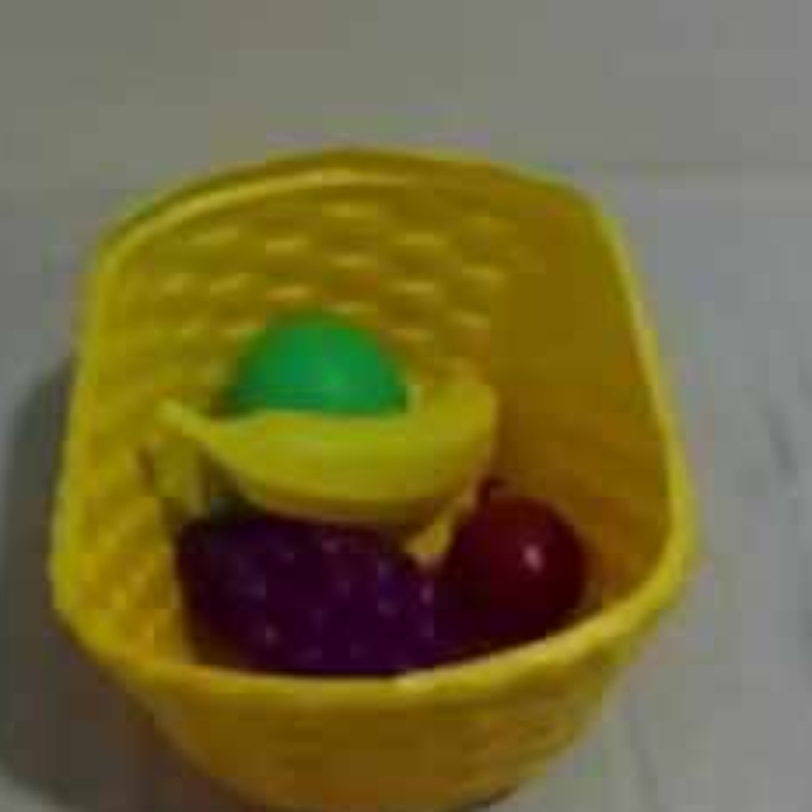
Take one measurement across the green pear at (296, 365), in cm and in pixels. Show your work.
True size ≈ 5.8 cm
Endpoints: (239, 365), (397, 365)
Apparent size = 397 - 239 = 158 px
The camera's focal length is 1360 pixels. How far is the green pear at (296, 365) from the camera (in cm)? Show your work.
Depth = focal length × true size / apparent size = 1360 × 5.8 / 158 = 49.9 cm
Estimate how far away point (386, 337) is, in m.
0.54
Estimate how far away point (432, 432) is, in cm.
46.3
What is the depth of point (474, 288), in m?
0.52
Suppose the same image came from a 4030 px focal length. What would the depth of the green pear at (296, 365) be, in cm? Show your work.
Depth = focal length × true size / apparent size = 4030 × 5.8 / 158 = 147.9 cm
